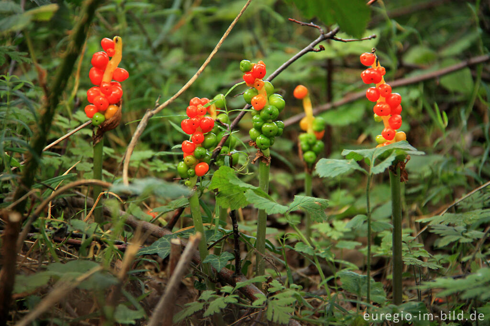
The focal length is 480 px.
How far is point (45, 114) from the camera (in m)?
0.34
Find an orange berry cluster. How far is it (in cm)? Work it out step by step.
Pixel: (383, 101)
Opposite edges: (367, 52), (395, 141)
Apparent size = √((395 - 367)² + (141 - 52)²) = 93 px
True size ≈ 8.0 cm
Depth = focal length · true size / apparent size = 480 · 8.0 / 93 = 41.3 cm
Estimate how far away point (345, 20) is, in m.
0.35
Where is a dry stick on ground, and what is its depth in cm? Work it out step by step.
Pixel: (196, 257)
Opposite edges: (70, 197), (300, 324)
Apparent size = √((300 - 70)² + (324 - 197)²) = 263 px
True size ≈ 22.9 cm
Depth = focal length · true size / apparent size = 480 · 22.9 / 263 = 41.8 cm
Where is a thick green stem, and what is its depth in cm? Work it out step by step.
Pixel: (396, 235)
Opposite edges: (396, 168), (397, 305)
Apparent size = √((397 - 396)² + (305 - 168)²) = 137 px
True size ≈ 11.6 cm
Depth = focal length · true size / apparent size = 480 · 11.6 / 137 = 40.6 cm
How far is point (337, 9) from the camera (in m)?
0.35
